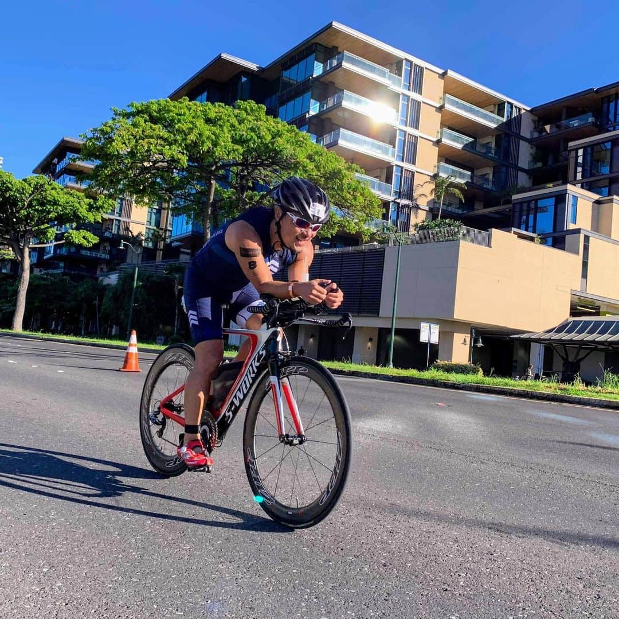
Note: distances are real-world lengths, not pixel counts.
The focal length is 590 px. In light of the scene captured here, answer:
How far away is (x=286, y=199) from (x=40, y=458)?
244 cm

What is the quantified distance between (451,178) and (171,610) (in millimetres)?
52946

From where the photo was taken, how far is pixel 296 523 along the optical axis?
2.72m

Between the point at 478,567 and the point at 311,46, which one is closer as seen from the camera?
the point at 478,567

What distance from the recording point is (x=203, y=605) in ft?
6.50

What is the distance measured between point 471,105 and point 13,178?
129 feet

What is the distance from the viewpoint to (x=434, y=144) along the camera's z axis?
51.5 meters

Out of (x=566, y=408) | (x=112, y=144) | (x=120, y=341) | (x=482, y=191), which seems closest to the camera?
(x=566, y=408)

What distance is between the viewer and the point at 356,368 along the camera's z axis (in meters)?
19.7

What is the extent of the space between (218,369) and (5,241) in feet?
125

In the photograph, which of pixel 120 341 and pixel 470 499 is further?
pixel 120 341

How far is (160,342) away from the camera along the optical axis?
38906mm

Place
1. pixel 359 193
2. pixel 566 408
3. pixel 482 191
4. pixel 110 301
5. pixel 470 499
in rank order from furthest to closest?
pixel 482 191 → pixel 110 301 → pixel 359 193 → pixel 566 408 → pixel 470 499

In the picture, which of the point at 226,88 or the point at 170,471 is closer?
the point at 170,471

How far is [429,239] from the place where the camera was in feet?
116

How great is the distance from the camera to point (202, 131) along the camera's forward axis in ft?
76.4

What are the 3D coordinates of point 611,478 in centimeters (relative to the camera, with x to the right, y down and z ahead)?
(227, 127, 445)

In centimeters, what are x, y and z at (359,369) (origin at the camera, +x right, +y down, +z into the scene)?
(163, 196, 1925)

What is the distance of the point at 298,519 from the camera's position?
271 cm

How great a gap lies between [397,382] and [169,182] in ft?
43.6

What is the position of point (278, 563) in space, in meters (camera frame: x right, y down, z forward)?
(-0.12, 1.01, 2.36)

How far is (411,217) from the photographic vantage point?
49562 mm

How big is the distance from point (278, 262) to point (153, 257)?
63.6m
